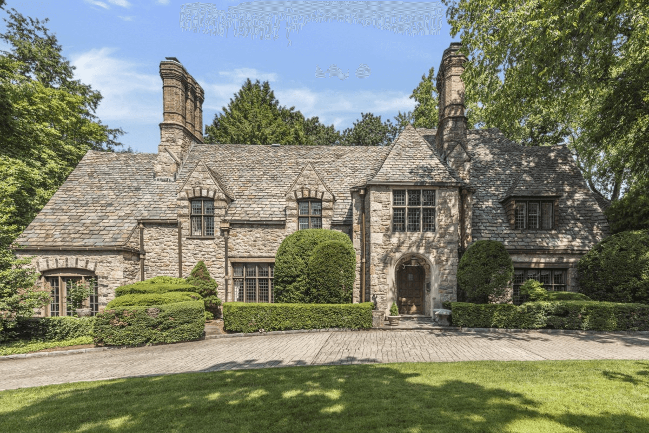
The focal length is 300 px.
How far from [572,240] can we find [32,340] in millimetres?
26694

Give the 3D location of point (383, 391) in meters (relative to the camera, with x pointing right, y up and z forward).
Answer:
(1.29, -3.79, 6.48)

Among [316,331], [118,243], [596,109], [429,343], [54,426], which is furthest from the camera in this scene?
[596,109]

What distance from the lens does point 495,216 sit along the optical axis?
1797 centimetres

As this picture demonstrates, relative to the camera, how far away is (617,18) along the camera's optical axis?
11.9 meters

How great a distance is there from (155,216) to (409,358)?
15670mm

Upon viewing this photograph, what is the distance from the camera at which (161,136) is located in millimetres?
19812

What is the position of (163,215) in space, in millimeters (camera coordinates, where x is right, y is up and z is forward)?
(-9467, 48, 17547)

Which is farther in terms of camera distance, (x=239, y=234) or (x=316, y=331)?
(x=239, y=234)

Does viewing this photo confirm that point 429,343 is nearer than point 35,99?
Yes

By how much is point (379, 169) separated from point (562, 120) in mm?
15783

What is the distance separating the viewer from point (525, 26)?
43.1ft

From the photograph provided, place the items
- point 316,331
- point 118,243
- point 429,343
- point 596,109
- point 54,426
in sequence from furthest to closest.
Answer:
point 596,109, point 118,243, point 316,331, point 429,343, point 54,426

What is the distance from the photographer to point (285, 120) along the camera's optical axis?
3662cm

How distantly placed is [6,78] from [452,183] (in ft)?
83.7

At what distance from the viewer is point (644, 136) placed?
1573 centimetres

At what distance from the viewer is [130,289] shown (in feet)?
46.5

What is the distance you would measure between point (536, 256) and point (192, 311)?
17.8m

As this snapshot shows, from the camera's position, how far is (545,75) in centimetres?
1266

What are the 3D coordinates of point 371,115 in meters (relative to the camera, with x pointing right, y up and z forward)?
(5.89, 12.55, 37.09)

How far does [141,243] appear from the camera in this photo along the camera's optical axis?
1703cm

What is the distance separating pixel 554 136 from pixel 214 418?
34.0 metres

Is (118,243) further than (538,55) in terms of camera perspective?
Yes
